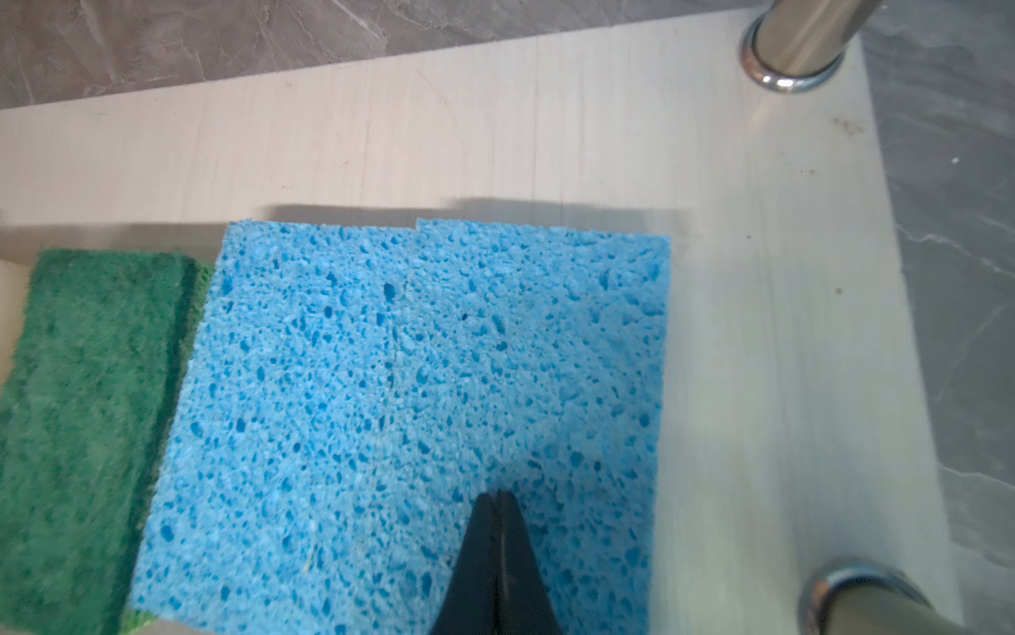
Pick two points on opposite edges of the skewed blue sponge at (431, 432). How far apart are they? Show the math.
Physical size: about 14.7 cm
Edge pixels: (176, 416), (654, 447)
Size in pixels = sqrt((654 - 176)^2 + (447 - 416)^2) = 479 px
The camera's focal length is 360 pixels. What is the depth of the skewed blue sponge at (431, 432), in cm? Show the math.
Depth = focal length * physical size / size in pixels = 360 * 14.7 / 479 = 11.0 cm
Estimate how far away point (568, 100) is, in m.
0.134
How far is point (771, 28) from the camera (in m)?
0.114
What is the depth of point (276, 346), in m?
0.121
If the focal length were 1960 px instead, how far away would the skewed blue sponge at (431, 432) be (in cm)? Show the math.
Depth = focal length * physical size / size in pixels = 1960 * 14.7 / 479 = 60.2 cm
